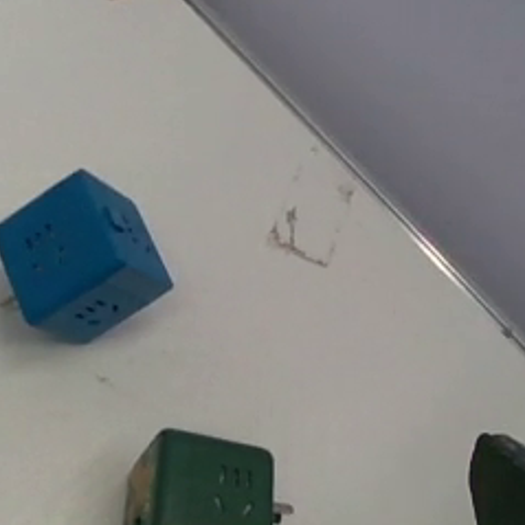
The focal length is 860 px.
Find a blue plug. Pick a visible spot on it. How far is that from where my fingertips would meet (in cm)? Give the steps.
Where the fingertips would meet: at (221, 452), depth ≈ 14.8 cm
Blue plug: at (82, 260), depth ≈ 40.9 cm
Forward = object depth − fingertip depth = 40.9 − 14.8 = 26.1 cm
Right of the fingertips ≈ -8.1 cm
Down from the fingertips ≈ -4.8 cm
Distance = √(forward² + right² + down²) = √(26.1² + (-8.1)² + (-4.8)²) = 27.7 cm
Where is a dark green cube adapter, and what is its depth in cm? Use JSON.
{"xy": [203, 512], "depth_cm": 37.7}
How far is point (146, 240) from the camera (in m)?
0.448
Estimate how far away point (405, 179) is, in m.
0.670
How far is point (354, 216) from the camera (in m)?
0.608
